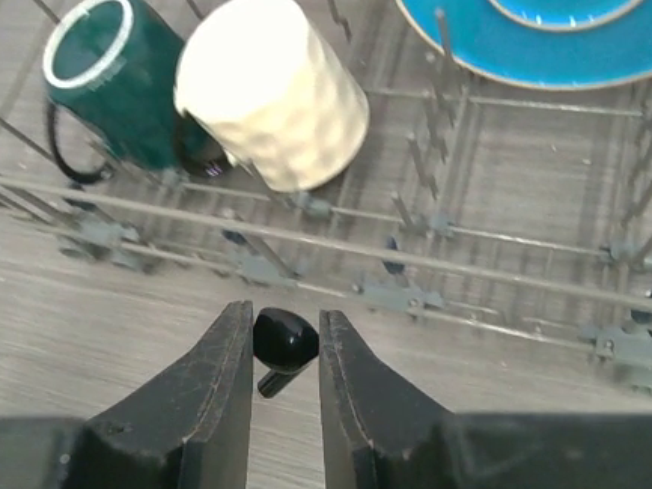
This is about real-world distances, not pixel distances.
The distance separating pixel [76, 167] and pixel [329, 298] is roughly 24.7cm.
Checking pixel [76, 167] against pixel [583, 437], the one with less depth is pixel [583, 437].
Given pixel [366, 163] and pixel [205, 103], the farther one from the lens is pixel [366, 163].
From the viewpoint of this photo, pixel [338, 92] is 33.2cm away.
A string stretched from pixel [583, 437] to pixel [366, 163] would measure 38.6cm.
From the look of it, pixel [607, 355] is 26.7cm from the camera.
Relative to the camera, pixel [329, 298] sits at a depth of 38.5cm.
